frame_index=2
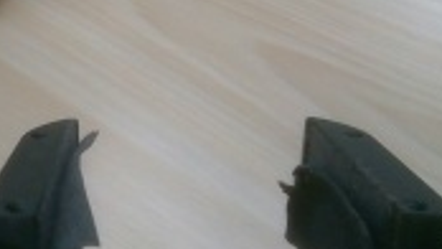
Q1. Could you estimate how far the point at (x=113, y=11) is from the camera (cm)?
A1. 23.9 cm.

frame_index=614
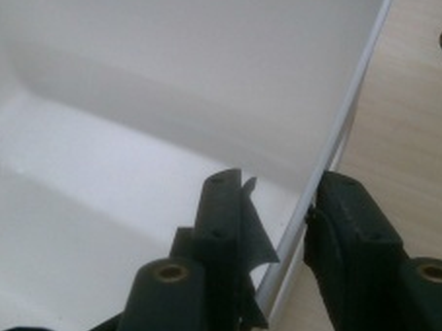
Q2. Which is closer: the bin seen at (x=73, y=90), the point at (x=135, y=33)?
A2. The point at (x=135, y=33).

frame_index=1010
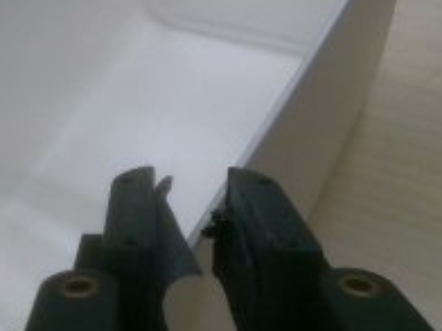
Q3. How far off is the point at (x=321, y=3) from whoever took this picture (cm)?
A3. 29.7 cm.

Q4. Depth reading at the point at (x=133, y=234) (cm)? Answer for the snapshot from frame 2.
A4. 18.3 cm.

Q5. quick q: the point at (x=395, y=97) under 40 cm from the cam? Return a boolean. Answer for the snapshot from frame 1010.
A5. True

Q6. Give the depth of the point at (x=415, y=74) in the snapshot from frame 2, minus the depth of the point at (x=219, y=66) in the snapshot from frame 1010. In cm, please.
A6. -10.6 cm.

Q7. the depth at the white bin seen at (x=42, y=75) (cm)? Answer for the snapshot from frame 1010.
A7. 29.1 cm.

